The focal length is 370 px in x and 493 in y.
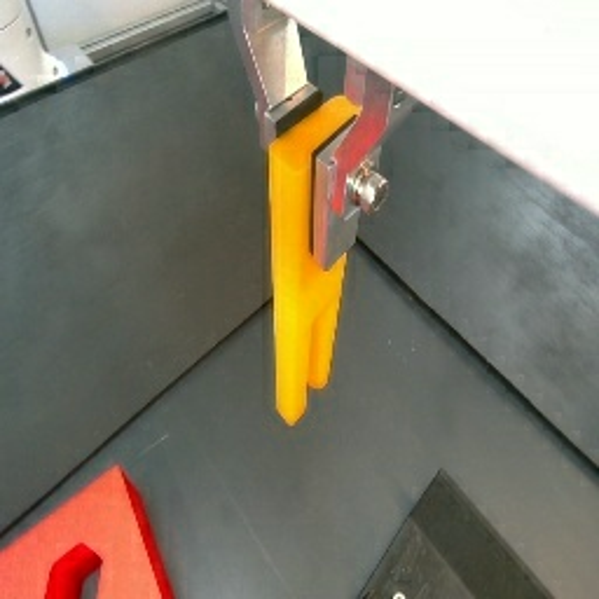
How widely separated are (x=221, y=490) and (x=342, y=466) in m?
0.107

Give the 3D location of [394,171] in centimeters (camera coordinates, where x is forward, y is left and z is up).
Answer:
(42.4, -11.8, 11.1)

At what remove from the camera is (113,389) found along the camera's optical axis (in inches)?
12.56

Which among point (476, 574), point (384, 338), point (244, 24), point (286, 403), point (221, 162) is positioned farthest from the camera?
point (384, 338)

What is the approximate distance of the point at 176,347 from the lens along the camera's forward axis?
0.346 metres

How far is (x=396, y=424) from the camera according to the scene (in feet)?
1.123

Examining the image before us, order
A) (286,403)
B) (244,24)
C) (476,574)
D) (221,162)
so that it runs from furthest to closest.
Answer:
(221,162), (476,574), (286,403), (244,24)

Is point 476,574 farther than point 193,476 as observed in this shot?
No

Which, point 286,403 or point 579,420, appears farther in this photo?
point 579,420

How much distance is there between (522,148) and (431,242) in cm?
35.6

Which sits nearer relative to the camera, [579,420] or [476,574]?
[476,574]

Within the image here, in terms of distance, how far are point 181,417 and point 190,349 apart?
0.049m

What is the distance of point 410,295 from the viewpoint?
414 mm

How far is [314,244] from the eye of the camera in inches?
5.67

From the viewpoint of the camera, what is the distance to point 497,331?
36.3cm

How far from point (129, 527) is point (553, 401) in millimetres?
368

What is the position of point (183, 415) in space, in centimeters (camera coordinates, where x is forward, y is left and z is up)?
(33.9, 10.1, -8.1)

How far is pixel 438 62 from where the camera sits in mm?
67

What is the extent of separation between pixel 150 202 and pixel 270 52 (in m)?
0.243

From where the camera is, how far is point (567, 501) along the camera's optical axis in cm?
31.3

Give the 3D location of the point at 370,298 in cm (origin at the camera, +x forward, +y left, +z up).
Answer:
(41.1, -8.8, 0.1)

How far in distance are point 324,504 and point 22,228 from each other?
0.961 feet

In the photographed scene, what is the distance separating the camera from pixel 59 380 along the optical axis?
0.297m
